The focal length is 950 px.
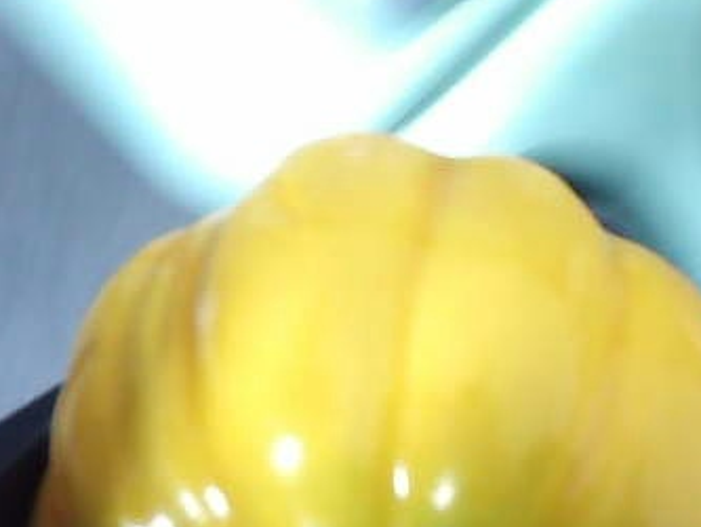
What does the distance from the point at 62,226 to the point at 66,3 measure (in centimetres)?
11.3

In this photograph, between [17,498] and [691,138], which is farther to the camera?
[691,138]

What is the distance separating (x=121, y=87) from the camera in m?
0.201

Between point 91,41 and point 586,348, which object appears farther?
point 91,41

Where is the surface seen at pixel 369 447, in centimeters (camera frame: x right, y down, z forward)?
(0.2, 1.5, 7.9)

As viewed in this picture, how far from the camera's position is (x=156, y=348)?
0.295 ft

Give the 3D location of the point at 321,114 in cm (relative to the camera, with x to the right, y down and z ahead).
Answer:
(-0.6, -3.1, 19.9)

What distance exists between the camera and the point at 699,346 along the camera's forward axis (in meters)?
0.091

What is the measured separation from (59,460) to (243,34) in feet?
0.390

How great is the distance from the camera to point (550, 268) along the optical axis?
0.283 feet

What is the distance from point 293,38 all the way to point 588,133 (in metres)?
0.071

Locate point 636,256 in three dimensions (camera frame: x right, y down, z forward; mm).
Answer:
(29, -1, 97)

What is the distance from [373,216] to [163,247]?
24 millimetres

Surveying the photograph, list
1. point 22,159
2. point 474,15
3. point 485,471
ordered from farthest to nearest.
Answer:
point 22,159
point 474,15
point 485,471

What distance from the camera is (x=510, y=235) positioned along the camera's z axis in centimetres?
8.7

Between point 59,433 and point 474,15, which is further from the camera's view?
point 474,15

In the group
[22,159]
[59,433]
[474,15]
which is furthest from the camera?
[22,159]

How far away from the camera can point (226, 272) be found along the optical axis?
87 mm

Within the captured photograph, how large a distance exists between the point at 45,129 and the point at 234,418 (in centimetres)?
23.0

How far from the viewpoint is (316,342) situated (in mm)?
81

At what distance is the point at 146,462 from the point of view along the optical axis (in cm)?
8.7

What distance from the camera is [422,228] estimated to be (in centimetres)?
8.7
